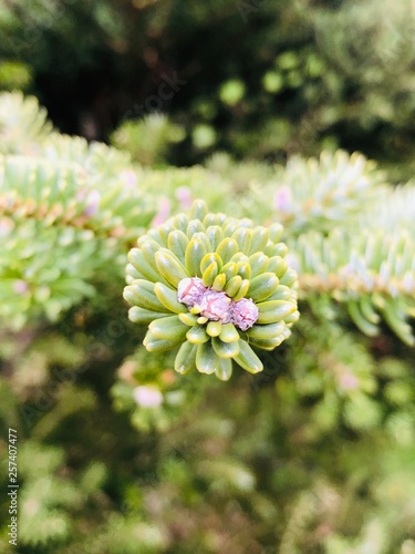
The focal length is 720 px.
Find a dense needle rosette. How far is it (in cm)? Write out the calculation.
Location: (213, 291)
Edge pixels: (128, 254), (290, 325)
Size in pixels = √((290 - 128)² + (325 - 254)²) = 177 px
Actual size ≈ 3.5 cm
Distance = focal length · actual size / size in pixels = 720 · 3.5 / 177 = 14.2 cm
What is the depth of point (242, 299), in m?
0.142
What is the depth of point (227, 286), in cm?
14.0
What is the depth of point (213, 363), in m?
0.139
